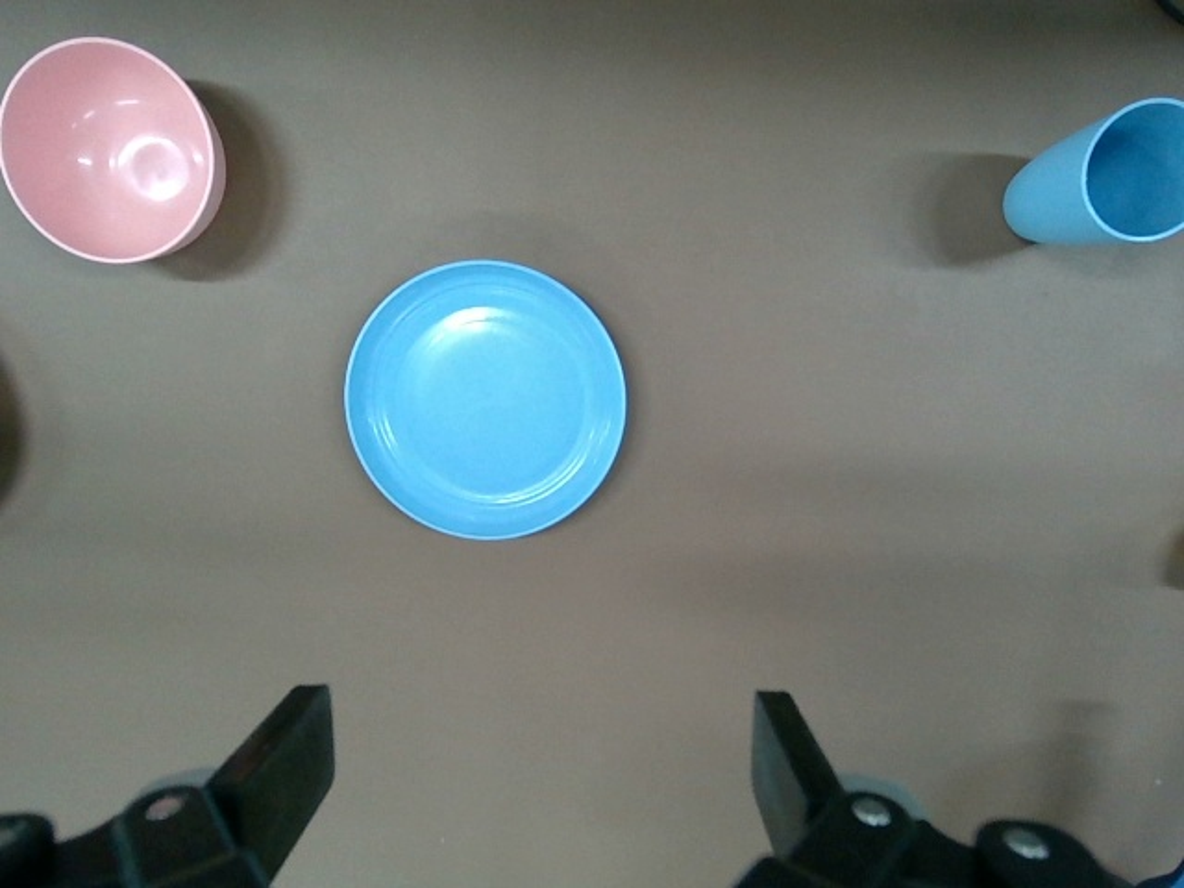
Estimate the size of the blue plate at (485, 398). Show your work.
Real size ≈ 20.0 cm
Edges: (345, 400), (626, 400)
Apparent size = 626 − 345 = 281 px
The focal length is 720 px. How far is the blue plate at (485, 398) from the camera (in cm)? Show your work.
Distance from the camera = focal length × real size / apparent size = 720 × 20.0 / 281 = 51.2 cm
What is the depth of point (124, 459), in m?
0.535
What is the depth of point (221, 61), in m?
0.488
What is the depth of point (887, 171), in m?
0.501
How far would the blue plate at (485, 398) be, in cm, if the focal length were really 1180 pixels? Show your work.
Distance from the camera = focal length × real size / apparent size = 1180 × 20.0 / 281 = 84.0 cm
